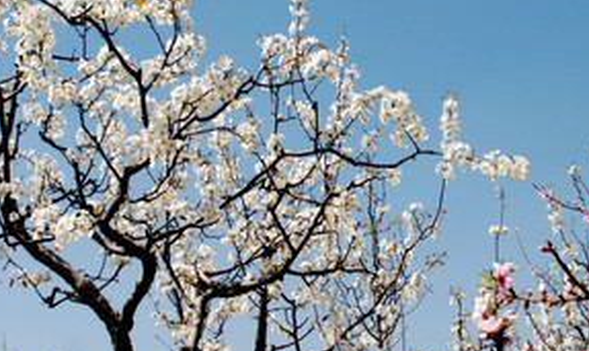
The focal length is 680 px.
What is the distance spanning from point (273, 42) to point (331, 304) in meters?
4.07

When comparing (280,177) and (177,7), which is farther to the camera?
(280,177)

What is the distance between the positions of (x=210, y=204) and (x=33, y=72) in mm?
2493

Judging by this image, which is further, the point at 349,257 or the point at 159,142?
the point at 349,257

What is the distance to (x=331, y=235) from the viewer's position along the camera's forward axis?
385 inches

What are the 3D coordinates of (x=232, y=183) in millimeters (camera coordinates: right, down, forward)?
(-785, 94, 9099)

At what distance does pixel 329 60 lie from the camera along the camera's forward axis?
306 inches

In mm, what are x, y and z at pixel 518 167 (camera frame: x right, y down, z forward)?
(2316, -81, 6779)

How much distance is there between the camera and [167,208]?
25.8ft

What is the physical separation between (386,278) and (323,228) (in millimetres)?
1239

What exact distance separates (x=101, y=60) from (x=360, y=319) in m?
4.65

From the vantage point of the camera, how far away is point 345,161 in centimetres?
780

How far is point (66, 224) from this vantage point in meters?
6.51

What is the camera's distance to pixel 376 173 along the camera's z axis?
8.21 m

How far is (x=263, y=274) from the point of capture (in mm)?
8963

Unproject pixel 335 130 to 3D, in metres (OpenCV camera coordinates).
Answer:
(0.50, -0.54, 7.97)

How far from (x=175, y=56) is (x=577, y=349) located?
20.2ft

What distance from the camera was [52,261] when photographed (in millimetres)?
7118

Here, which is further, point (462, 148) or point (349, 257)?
point (349, 257)

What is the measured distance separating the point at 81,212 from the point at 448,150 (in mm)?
3738

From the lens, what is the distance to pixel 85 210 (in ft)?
21.9
